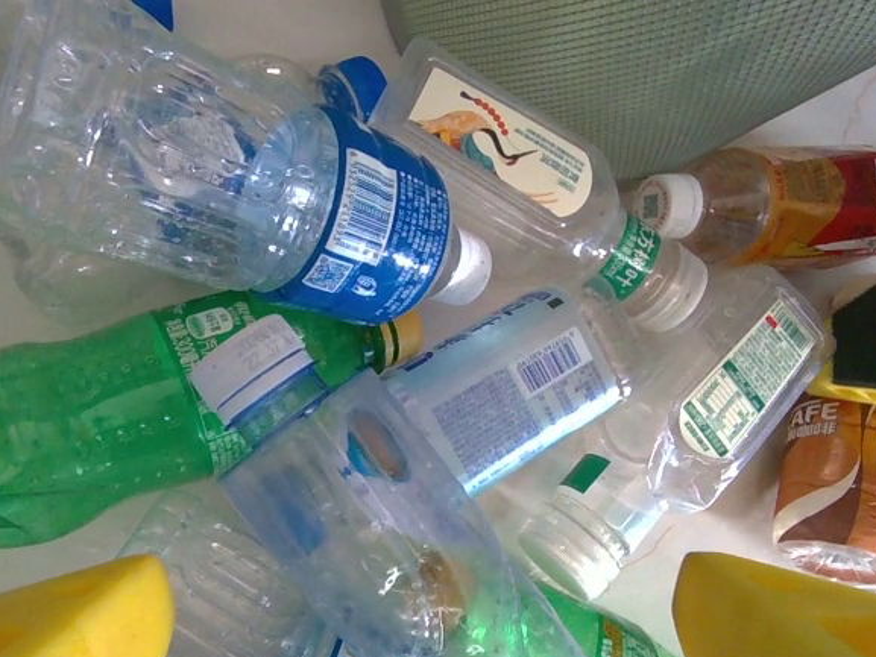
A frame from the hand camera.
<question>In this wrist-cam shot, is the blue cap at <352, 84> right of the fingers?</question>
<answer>no</answer>
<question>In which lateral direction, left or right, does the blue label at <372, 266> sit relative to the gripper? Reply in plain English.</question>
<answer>From the hand's current position, the blue label at <372, 266> is to the left.</answer>
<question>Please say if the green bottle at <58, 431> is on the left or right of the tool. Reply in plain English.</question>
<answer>With the gripper as reference, the green bottle at <58, 431> sits to the left.</answer>
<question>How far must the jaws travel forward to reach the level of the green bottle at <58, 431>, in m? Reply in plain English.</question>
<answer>Only counting the approach direction, the green bottle at <58, 431> is forward of the fingertip plane by 0.081m.</answer>
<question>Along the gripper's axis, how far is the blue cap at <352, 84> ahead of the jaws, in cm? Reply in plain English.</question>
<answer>For the fingertips to be even with the blue cap at <352, 84>, the arm must advance 19.4cm.</answer>
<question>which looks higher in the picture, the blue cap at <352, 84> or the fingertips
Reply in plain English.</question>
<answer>In the picture, the blue cap at <352, 84> appears higher than the fingertips.</answer>
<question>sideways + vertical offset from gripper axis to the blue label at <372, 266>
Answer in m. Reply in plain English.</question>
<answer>The in-plane displacement from the gripper axis to the blue label at <372, 266> amounts to 0.014m left and 0.020m up.</answer>
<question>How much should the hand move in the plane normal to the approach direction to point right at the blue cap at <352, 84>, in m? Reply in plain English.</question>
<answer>The sideways and vertical offset from the gripper's axis to the blue cap at <352, 84> is 0.027m left and 0.070m up.</answer>
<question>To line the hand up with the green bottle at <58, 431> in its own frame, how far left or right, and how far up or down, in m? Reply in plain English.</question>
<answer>The sideways and vertical offset from the gripper's axis to the green bottle at <58, 431> is 0.108m left and 0.023m down.</answer>
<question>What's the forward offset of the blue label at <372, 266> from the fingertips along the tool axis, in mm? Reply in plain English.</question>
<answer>The forward distance from the fingertips along the gripper's pointing direction to the blue label at <372, 266> is 105mm.</answer>
